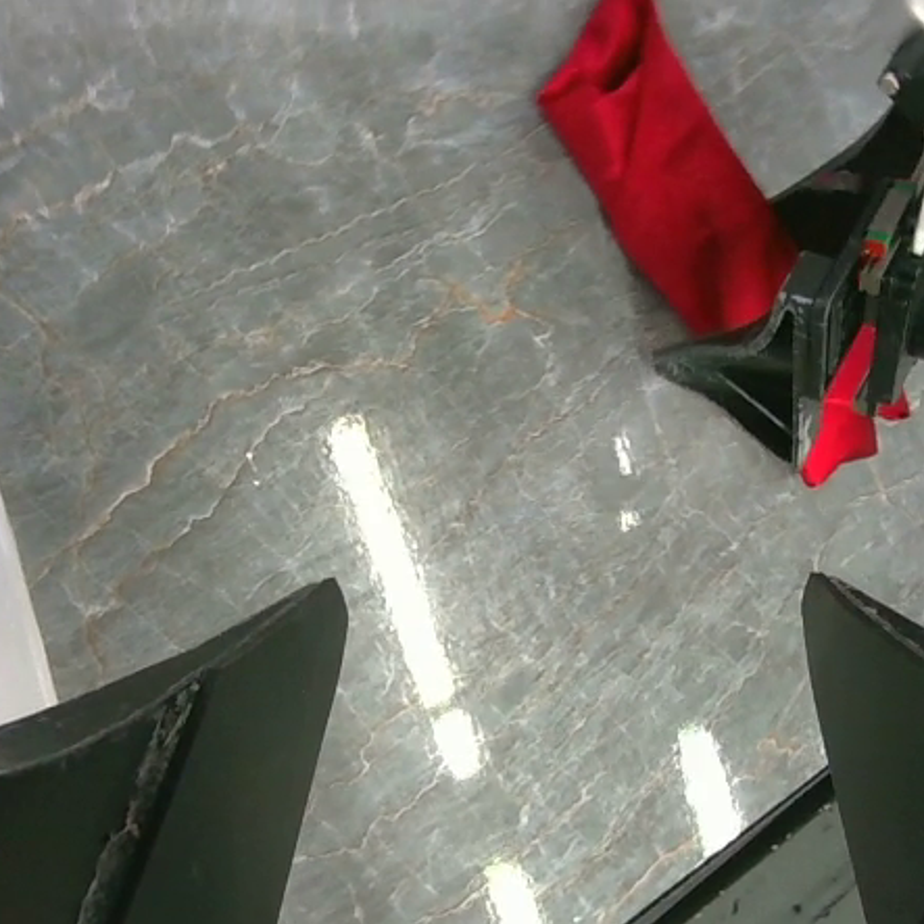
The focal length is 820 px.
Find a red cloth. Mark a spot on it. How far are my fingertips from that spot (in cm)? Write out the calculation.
Where the fingertips would meet: at (572, 596), depth ≈ 14.9 cm
Red cloth: at (691, 220), depth ≈ 35.4 cm
Ahead = object depth - fingertip depth = 35.4 - 14.9 = 20.5 cm
Right of the fingertips ≈ 4.9 cm
Down from the fingertips ≈ -13.7 cm
Straight-line distance = √(ahead² + right² + down²) = √(20.5² + 4.9² + (-13.7)²) = 25.1 cm
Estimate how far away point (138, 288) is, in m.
0.263
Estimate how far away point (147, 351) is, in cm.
26.6
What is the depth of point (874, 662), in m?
0.113
